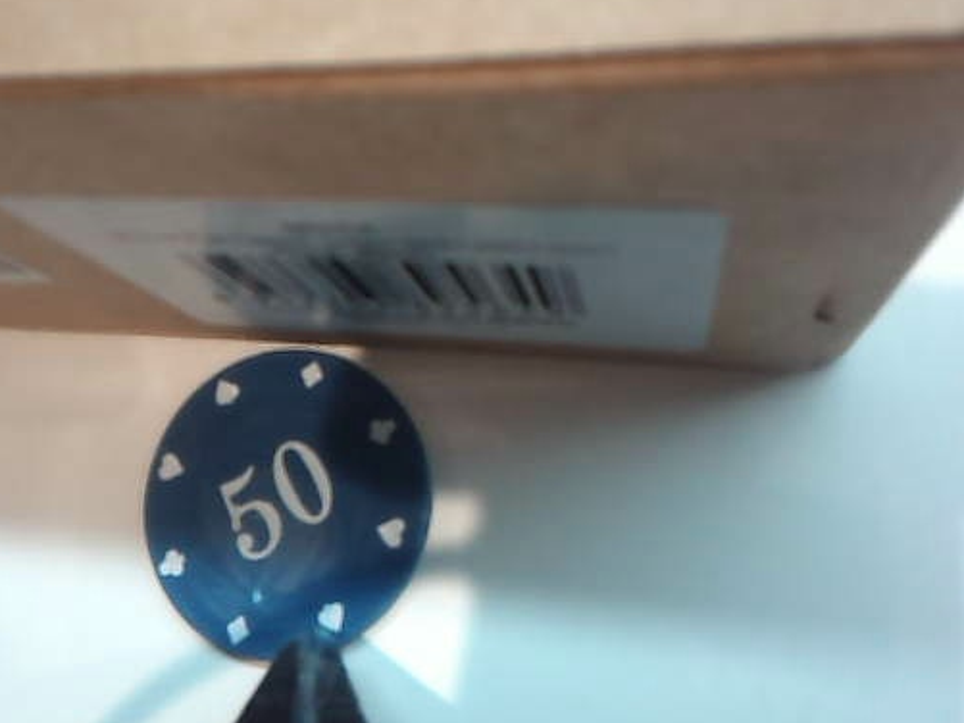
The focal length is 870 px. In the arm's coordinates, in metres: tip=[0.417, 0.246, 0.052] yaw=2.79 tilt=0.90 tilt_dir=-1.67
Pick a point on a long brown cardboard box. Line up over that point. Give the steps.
Long brown cardboard box: pixel (343, 195)
Spot straight below the gripper: (342, 643)
Gap right in the picture ≈ 0.019 m
Gap up in the picture ≈ 0.033 m
Picture right, in the arm's axes = (cos(yaw), sin(yaw)) = (cos(2.79), sin(2.79)) = (-0.939, 0.344)
Picture up, in the arm's axes = (-sin(yaw), cos(yaw)) = (-0.344, -0.939)
Move = gap right × picture right + gap up × picture up = 0.019 × (-0.939, 0.344) + 0.033 × (-0.344, -0.939) = (-0.029, -0.024) m
New position = tip + move = (0.417, 0.246) + (-0.029, -0.024) = (0.388, 0.222) m
Length of the move = √((-0.029)² + (-0.024)²) = 0.038 m
Lined up before the move (within 0.02 m)? 0.038 ≥ 0.02, so no
